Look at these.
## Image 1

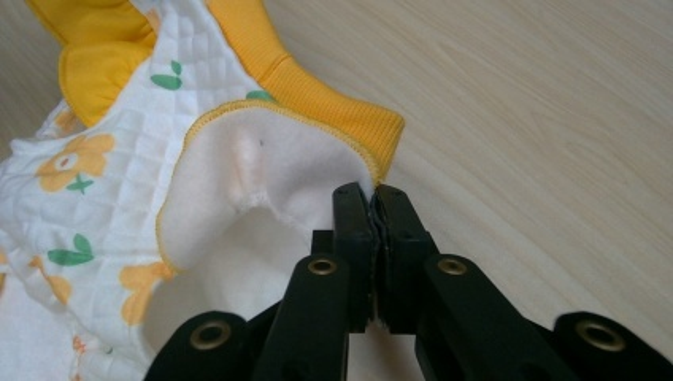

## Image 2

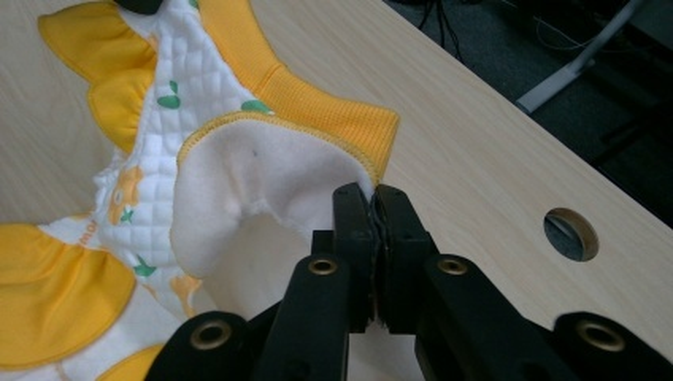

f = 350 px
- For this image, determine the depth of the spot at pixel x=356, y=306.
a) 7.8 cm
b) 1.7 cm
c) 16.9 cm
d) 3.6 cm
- a
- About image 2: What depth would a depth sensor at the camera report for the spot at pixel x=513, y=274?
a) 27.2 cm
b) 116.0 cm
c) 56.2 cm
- a
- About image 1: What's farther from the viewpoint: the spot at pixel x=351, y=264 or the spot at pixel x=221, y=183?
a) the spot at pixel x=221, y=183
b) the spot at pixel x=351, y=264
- a
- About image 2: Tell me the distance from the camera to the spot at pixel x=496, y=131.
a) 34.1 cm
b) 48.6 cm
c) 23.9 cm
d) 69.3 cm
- a
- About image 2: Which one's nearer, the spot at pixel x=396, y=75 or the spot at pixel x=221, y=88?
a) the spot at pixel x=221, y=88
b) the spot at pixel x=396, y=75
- a
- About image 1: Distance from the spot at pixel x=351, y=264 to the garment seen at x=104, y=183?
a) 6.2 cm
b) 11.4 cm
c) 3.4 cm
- b
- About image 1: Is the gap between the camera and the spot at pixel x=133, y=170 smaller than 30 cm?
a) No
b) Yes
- b
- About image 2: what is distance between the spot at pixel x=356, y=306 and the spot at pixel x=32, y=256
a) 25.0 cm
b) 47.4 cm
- a
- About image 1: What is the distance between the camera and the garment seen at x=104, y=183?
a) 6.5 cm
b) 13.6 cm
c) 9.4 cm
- b
